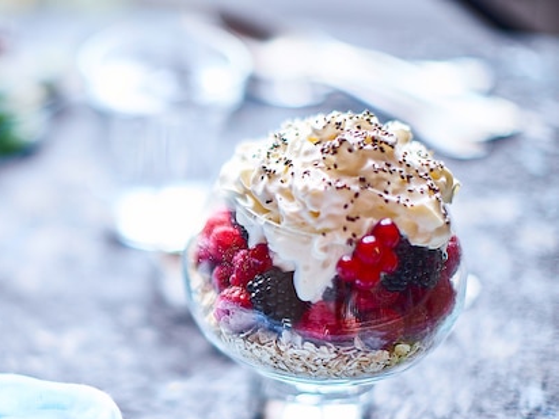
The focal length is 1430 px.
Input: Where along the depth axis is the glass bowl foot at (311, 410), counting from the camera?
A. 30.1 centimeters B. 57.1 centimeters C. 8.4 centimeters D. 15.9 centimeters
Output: B
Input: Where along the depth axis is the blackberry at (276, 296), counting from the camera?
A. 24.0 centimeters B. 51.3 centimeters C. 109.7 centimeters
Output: B
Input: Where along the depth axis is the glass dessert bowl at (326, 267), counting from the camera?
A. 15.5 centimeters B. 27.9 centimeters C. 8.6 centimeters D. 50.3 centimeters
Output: D
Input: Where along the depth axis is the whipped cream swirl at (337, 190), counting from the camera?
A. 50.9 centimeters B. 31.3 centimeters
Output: A
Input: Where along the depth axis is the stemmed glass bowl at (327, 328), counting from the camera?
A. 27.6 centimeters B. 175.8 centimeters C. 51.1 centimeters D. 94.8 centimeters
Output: C
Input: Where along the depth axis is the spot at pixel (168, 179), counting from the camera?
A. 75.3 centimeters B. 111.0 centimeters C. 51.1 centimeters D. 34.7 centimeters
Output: A
